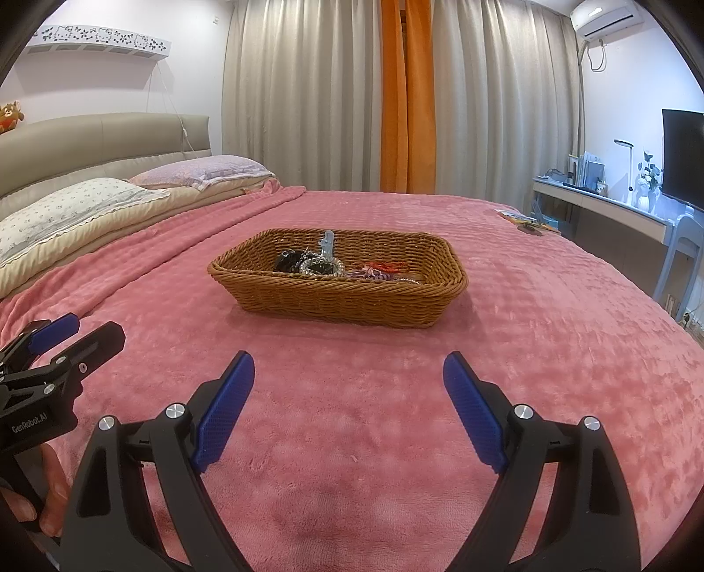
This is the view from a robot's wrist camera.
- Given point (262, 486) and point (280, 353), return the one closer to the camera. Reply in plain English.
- Point (262, 486) is nearer the lens.
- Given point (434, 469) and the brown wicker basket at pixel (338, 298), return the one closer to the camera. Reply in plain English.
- Point (434, 469) is nearer the lens.
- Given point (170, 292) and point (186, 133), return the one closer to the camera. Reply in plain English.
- Point (170, 292) is nearer the lens.
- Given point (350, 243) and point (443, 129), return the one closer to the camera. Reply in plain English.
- Point (350, 243) is nearer the lens.
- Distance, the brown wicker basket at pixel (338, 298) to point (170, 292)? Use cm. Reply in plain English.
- The distance is about 28.5 cm.
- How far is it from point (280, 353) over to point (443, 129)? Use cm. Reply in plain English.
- Around 209.8 cm.
